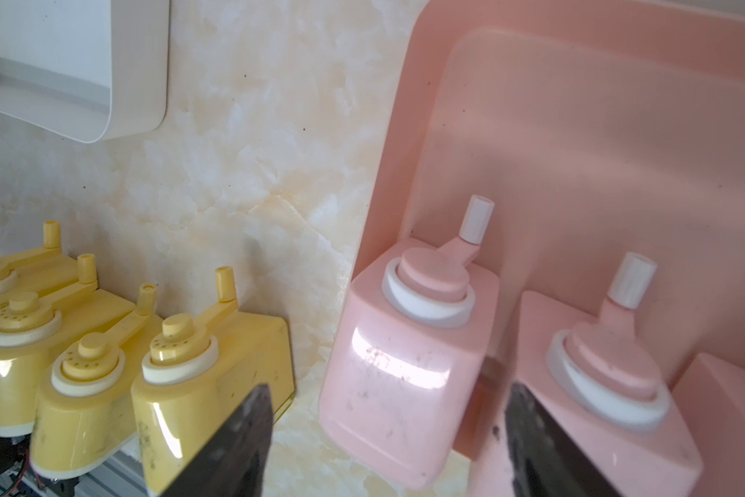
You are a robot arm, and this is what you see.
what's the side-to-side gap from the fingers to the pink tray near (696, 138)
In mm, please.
125 millimetres right.

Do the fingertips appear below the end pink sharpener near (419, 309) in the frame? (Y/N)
Y.

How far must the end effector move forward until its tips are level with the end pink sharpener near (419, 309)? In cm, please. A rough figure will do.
Approx. 3 centimetres.

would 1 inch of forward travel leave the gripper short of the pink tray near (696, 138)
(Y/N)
Y.

